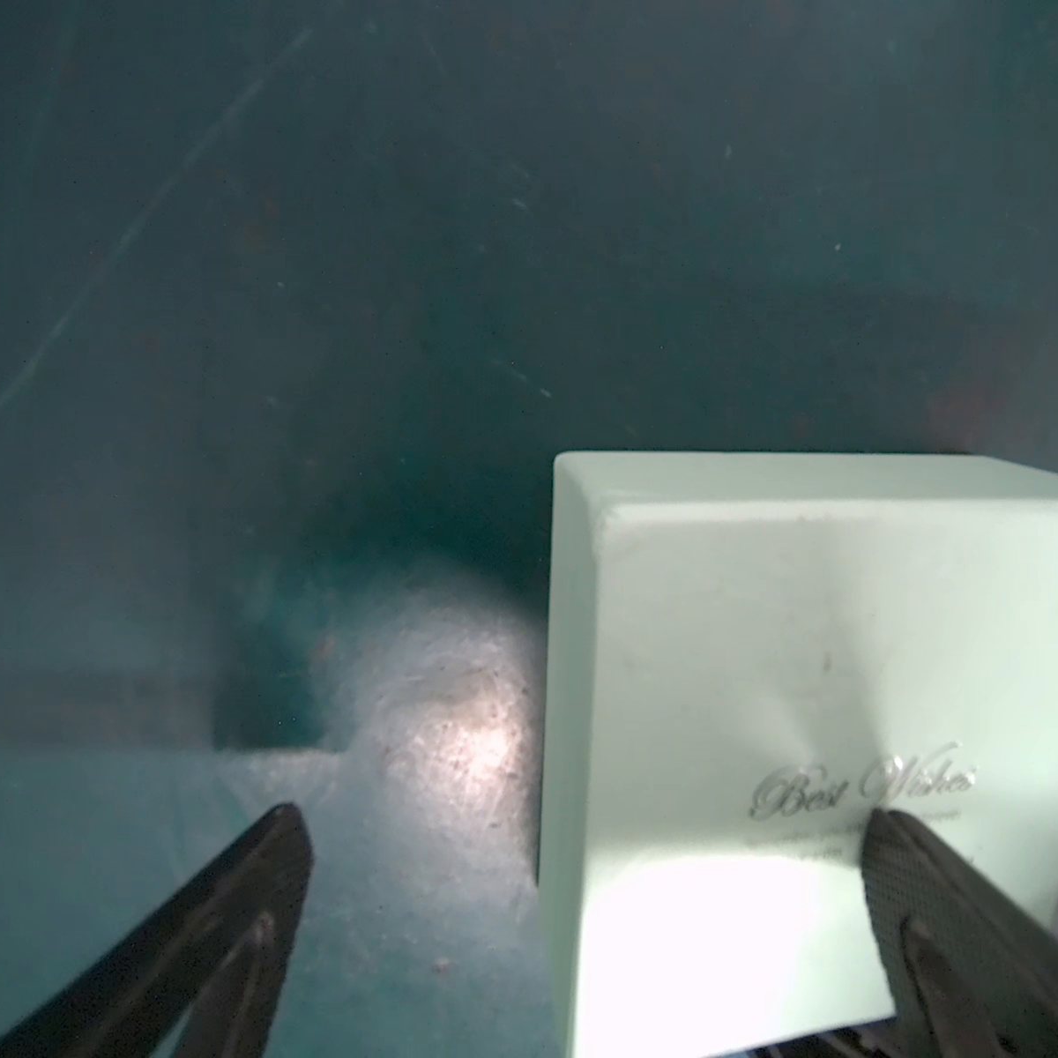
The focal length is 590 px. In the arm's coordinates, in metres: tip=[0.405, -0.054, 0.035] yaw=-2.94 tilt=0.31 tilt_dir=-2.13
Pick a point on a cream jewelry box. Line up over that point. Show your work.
Cream jewelry box: pixel (840, 633)
Spot straight below the gripper: (593, 851)
Error right in the image ≈ 0.033 m
Error up in the image ≈ 0.037 m
Image right, in the arm's axes = (cos(yaw), sin(yaw)) = (cos(-2.94), sin(-2.94)) = (-0.980, -0.200)
Image up, in the arm's axes = (-sin(yaw), cos(yaw)) = (0.200, -0.980)
Move = error right × image right + error up × image up = 0.033 × (-0.980, -0.200) + 0.037 × (0.200, -0.980) = (-0.025, -0.043) m
Goal = tip + move = (0.405, -0.054) + (-0.025, -0.043) = (0.380, -0.097) m
Length of the move = √((-0.025)² + (-0.043)²) = 0.050 m
Lined up to begin with (within 0.02 m)? 0.050 ≥ 0.02, so no
